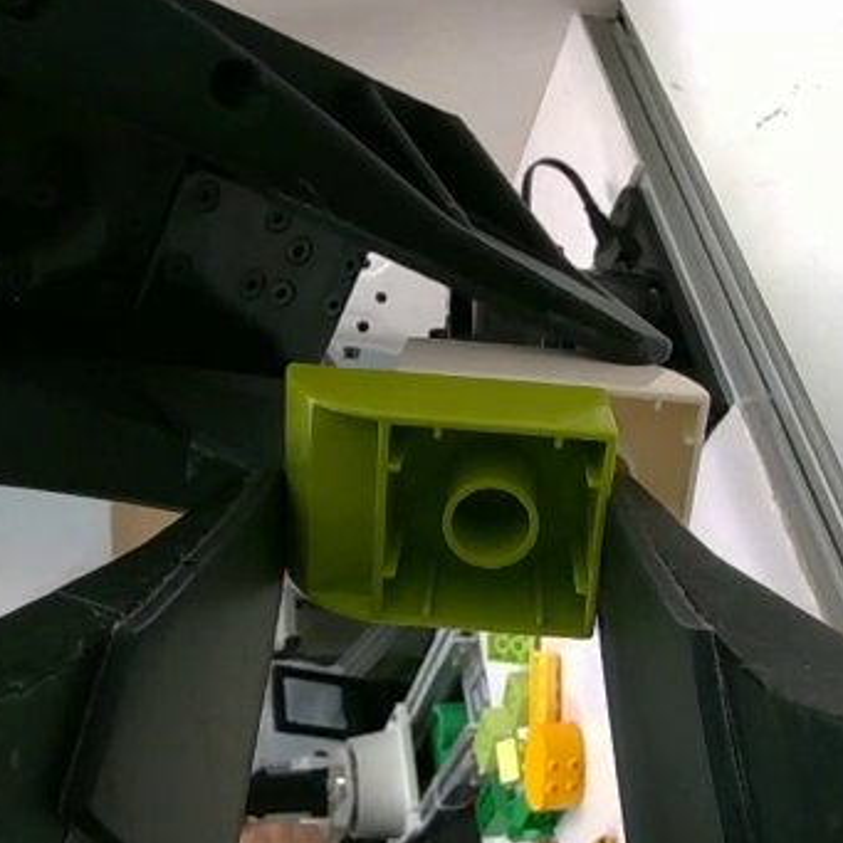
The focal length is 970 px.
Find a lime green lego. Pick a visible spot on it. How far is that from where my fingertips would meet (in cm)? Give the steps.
Where the fingertips would meet: pixel (440, 486), depth ≈ 14.9 cm
Lime green lego: pixel (448, 493), depth ≈ 13.2 cm
Ahead = object depth - fingertip depth = 13.2 - 14.9 = -1.7 cm
Right of the fingertips ≈ 0.2 cm
Down from the fingertips ≈ -0.1 cm
Total distance = sqrt(ahead^2 + right^2 + down^2) = sqrt((-1.7)^2 + 0.2^2 + (-0.1)^2) = 1.7 cm
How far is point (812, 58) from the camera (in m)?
0.486
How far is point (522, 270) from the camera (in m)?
0.159
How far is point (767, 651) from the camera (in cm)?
7.8
